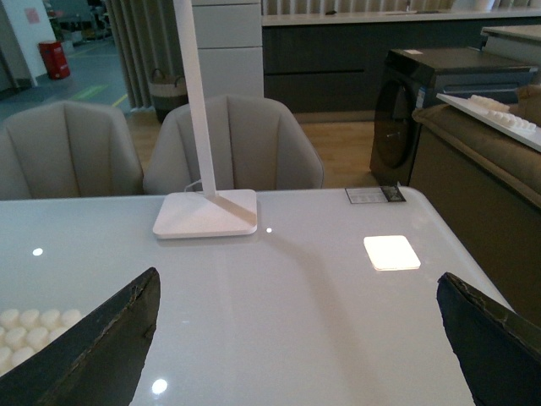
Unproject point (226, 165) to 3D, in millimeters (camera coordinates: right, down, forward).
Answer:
(-139, -133, 1073)

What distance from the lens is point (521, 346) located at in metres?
0.07

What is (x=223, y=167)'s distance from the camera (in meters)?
1.07

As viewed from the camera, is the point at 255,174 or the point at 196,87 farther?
the point at 255,174

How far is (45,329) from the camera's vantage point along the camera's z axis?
1.531 feet

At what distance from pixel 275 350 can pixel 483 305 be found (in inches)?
17.90

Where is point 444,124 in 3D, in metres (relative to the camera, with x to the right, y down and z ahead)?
(0.799, -0.380, 1.540)

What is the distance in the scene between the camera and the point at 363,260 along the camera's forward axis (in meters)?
0.65

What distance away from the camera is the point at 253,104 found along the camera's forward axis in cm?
101.4

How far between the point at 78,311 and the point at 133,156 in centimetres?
56.7

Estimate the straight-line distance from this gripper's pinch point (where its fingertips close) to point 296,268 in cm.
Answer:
54.9

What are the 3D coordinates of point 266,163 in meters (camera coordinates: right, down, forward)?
(-0.013, -0.136, 1.053)

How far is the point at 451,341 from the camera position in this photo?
9.2 cm

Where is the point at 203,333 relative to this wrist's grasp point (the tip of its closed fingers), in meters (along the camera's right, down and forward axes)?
(-0.112, 0.173, 0.418)

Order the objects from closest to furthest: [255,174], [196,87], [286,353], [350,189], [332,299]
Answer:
[286,353] → [332,299] → [196,87] → [350,189] → [255,174]

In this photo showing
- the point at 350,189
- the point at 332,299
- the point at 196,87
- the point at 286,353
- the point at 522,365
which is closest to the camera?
the point at 522,365

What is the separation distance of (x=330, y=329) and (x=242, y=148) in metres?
0.67

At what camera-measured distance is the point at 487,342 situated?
0.259ft

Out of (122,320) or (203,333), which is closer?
(122,320)

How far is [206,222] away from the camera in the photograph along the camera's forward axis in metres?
0.73

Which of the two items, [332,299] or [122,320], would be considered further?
[332,299]

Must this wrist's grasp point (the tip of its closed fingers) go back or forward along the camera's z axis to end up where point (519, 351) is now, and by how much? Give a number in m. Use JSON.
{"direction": "back", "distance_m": 0.030}

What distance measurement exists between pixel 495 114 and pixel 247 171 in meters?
1.04

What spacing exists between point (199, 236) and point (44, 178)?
24.50 inches

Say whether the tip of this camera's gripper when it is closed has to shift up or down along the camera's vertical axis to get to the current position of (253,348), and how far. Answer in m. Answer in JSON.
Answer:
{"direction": "down", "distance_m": 0.187}

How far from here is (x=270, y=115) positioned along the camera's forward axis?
1.01 metres

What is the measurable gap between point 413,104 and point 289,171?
4.035 ft
